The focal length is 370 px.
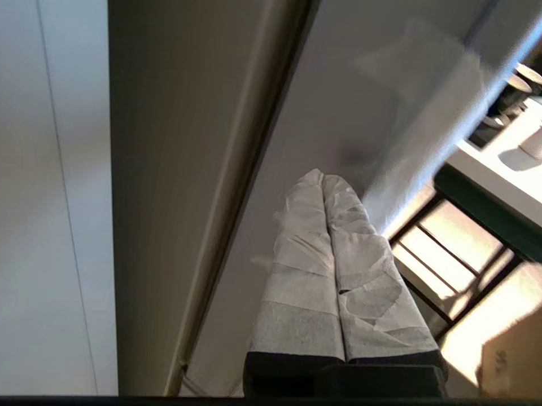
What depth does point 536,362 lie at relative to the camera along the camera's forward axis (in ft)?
3.50

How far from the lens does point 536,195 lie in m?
0.61

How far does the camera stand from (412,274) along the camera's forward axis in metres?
1.62

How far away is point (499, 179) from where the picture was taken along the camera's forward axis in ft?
2.14

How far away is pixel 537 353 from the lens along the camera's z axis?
3.543 ft

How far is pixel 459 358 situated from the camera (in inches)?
53.41

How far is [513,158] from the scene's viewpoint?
27.68 inches

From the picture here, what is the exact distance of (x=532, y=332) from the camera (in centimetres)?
115.6

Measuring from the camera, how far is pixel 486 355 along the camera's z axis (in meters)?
1.33
